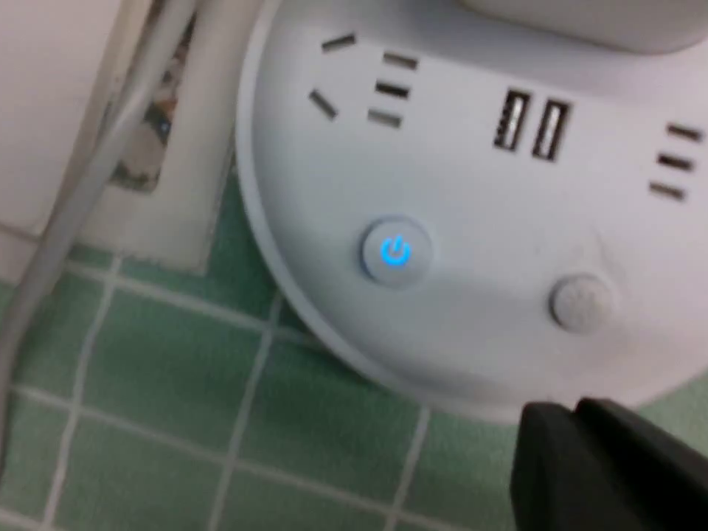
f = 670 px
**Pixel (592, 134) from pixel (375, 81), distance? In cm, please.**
around 4.9 cm

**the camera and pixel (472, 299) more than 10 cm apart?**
yes

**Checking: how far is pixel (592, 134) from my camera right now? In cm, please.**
around 15.1 cm

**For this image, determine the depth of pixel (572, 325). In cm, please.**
around 15.3 cm

